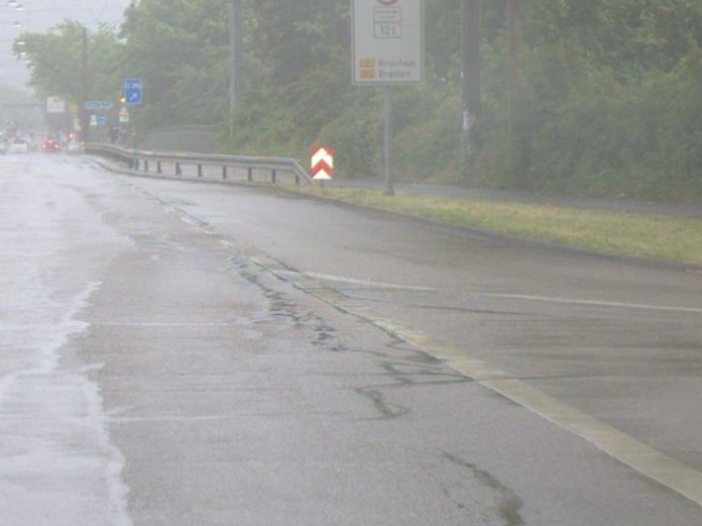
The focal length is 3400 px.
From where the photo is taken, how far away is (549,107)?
3066 inches

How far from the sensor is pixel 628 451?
627 inches

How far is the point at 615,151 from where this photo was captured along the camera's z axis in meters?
73.4

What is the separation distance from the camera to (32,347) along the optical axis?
73.5ft

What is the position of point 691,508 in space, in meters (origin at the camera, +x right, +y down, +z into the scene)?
(1.35, 0.97, 13.61)

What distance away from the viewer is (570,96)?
7730 centimetres

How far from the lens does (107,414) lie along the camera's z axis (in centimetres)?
1759

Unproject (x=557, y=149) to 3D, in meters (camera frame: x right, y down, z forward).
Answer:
(4.70, -2.58, 77.62)

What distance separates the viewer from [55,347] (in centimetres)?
2253

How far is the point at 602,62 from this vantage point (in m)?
77.8

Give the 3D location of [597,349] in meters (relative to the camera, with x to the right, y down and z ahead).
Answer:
(1.65, 0.57, 22.90)

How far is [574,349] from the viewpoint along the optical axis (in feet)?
75.2
